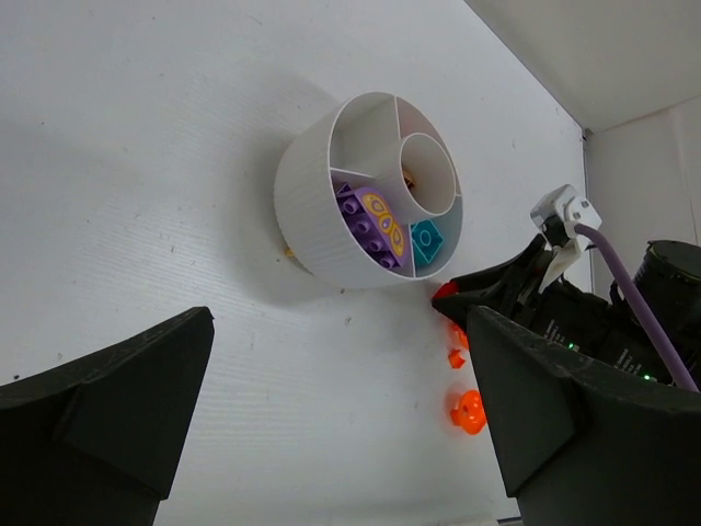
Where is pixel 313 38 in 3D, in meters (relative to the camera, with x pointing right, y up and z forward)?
(-0.039, 0.225, 0.417)

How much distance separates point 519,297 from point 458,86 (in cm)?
35.1

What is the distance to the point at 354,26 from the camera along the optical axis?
18.10 inches

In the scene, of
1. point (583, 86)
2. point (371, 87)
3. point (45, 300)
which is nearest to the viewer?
point (45, 300)

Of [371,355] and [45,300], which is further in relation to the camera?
[371,355]

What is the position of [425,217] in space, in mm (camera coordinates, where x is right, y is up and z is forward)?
(52, 37, 306)

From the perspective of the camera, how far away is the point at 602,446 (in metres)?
0.070

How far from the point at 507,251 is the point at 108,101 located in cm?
49.7

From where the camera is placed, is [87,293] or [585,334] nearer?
[87,293]

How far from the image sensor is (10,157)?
0.244 m

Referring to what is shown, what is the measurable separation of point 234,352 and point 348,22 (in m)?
0.364

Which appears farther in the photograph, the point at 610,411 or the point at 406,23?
the point at 406,23

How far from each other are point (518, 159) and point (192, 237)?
536 millimetres

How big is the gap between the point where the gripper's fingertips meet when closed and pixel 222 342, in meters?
0.187

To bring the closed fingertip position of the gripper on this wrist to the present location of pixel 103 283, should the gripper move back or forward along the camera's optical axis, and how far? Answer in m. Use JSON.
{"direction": "forward", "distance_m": 0.116}

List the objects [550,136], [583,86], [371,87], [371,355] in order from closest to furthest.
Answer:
[371,355]
[371,87]
[550,136]
[583,86]

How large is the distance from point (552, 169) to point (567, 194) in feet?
1.504

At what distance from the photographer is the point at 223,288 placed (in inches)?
12.47

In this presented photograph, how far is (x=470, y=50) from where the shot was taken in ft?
2.032

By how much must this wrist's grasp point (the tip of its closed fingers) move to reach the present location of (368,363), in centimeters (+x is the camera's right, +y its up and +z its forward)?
(2.0, -7.1, 24.8)

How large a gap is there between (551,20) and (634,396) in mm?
803

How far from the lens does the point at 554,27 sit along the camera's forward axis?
0.703m

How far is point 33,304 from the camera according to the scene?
0.789 feet

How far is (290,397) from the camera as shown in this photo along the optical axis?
1.111 ft

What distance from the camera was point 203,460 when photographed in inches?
11.33

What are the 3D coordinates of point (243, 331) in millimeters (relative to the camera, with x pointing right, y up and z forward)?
(-82, -47, 322)

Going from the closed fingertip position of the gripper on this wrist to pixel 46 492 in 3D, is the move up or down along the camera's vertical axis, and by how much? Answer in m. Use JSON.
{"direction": "down", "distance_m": 0.022}
